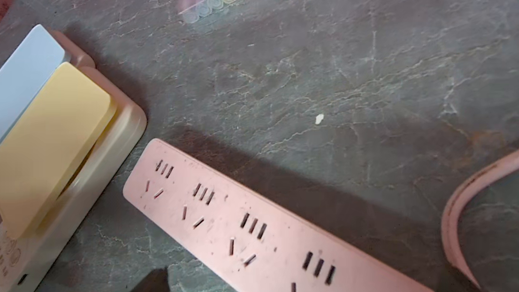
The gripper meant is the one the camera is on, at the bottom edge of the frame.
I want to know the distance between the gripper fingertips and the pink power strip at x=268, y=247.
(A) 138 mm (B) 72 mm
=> (B) 72 mm
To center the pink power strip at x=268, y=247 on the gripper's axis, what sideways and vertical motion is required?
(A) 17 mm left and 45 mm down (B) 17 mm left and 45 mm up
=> (A) 17 mm left and 45 mm down
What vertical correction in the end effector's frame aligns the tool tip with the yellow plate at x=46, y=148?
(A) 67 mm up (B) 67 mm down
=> (B) 67 mm down
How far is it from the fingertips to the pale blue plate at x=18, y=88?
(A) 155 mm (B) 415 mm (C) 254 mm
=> (B) 415 mm
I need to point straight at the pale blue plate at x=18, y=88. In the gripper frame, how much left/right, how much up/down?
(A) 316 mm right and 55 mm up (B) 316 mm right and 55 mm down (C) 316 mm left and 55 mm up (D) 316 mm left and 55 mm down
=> (D) 316 mm left and 55 mm down
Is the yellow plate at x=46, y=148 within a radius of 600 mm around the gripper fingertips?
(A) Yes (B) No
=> (A) Yes
